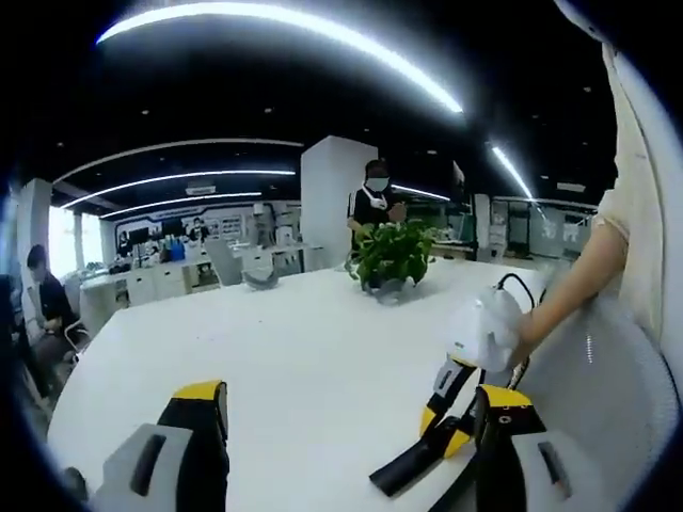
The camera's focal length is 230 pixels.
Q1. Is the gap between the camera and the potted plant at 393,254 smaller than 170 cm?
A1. yes

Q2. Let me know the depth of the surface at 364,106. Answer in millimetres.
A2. 2346 mm

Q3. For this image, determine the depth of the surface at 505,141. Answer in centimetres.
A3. 253.0 cm

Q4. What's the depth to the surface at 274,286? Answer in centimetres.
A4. 101.3 cm

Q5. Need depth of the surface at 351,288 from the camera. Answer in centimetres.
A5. 94.9 cm

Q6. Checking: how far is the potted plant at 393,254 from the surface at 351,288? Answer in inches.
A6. 9.4 in

